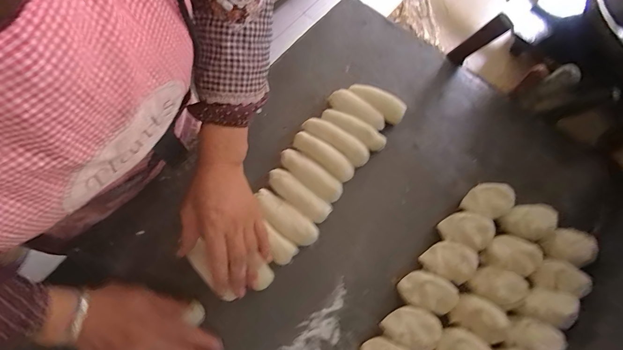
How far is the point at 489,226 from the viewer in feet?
1.53

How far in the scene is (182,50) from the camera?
0.28m

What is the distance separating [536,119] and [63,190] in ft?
2.31

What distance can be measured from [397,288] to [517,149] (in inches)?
14.07

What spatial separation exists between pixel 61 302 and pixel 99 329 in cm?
5.2

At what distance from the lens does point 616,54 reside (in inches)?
19.75

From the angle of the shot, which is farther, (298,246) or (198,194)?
(298,246)

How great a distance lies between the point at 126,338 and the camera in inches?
15.42

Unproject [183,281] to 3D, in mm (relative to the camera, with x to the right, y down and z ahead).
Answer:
(-189, 158, 486)

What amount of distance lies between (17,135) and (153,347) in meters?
0.32

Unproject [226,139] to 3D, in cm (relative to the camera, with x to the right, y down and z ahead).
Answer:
(-10.6, -4.4, 41.2)

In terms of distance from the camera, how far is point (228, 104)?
388mm

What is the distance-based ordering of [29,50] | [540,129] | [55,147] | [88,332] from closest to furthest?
1. [29,50]
2. [55,147]
3. [88,332]
4. [540,129]

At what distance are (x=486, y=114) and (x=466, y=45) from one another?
0.443ft

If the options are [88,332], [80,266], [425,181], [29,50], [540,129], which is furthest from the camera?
[540,129]

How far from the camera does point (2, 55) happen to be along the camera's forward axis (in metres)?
0.14

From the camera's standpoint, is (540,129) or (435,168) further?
(540,129)

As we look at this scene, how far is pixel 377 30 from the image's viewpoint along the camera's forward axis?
25.30 inches

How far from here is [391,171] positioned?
0.54 meters

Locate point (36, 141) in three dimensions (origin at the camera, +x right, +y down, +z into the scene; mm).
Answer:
(-154, -19, 185)

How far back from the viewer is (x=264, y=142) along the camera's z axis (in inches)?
21.54

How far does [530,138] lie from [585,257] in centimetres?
22.5
